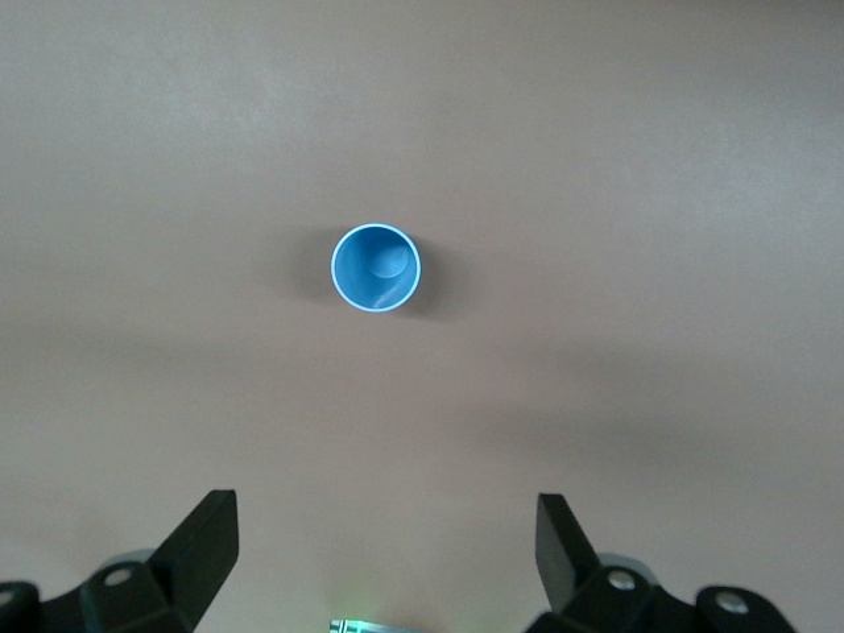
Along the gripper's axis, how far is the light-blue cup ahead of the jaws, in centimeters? 40 centimetres from the fingertips.
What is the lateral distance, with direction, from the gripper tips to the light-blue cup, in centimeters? 4 centimetres to the left.
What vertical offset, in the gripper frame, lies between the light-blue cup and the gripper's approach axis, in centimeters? Looks like 7 centimetres up.
